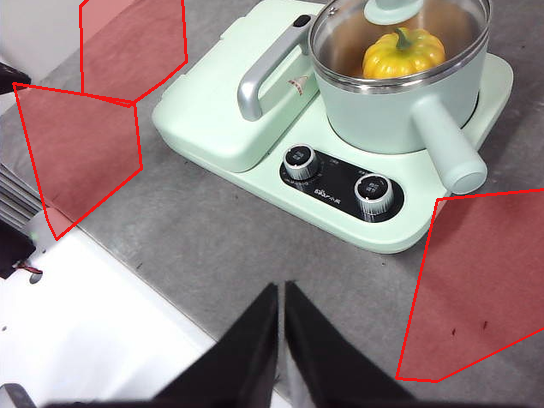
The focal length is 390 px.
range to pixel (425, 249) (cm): 37
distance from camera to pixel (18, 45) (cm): 129
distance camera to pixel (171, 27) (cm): 76
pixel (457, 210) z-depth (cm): 39
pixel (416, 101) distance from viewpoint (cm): 32
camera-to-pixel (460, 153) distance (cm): 28
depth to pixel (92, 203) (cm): 56
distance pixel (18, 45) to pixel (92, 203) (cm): 107
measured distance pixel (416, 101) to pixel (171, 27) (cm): 61
